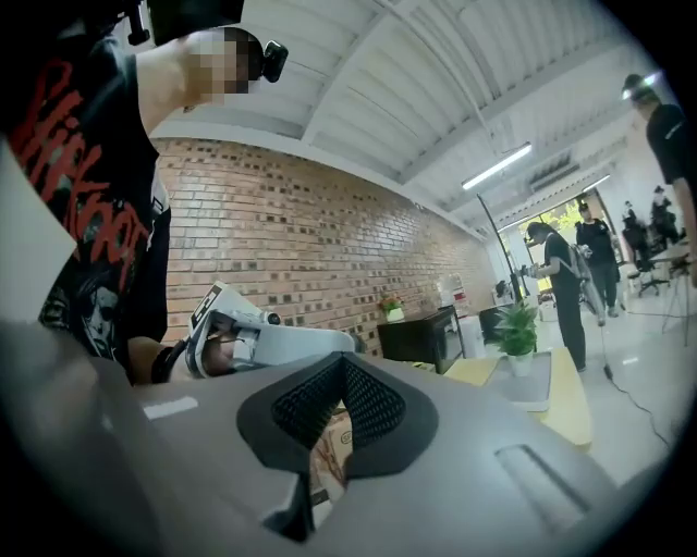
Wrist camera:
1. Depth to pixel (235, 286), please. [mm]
about 701 mm
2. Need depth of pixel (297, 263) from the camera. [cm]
about 93.6 cm
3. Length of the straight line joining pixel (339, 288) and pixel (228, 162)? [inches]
about 45.6 in
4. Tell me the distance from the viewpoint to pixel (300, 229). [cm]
about 101.6 cm
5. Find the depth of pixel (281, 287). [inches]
about 32.9 in
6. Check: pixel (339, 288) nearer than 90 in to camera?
yes
